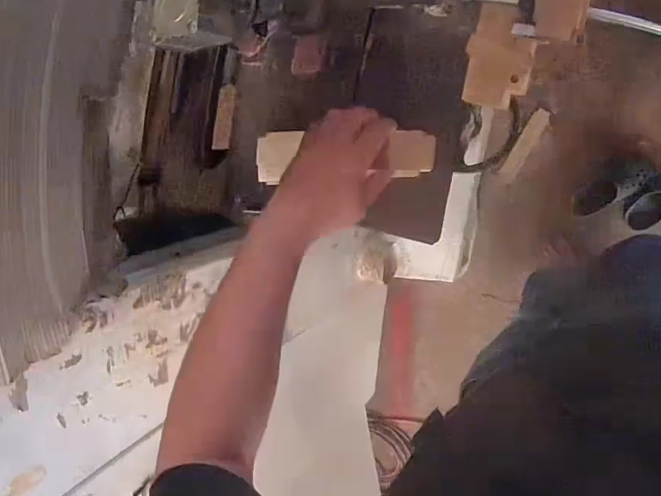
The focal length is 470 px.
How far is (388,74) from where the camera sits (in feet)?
1.722

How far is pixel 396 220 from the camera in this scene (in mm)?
537

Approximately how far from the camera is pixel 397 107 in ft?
1.725

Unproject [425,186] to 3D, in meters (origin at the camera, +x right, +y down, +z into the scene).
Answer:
(0.107, -0.071, 0.531)

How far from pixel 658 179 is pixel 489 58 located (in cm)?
85.6

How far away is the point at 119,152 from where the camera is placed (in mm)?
1467

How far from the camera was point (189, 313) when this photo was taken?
2.030ft

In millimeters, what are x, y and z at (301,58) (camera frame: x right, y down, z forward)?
(-52, -241, 584)

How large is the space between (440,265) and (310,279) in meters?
0.417

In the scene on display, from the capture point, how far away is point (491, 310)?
1413 mm

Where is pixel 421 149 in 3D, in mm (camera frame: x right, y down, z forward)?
(99, -112, 524)

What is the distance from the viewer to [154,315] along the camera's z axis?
557 millimetres

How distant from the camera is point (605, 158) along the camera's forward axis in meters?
1.062

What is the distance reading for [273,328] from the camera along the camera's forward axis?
0.446 meters
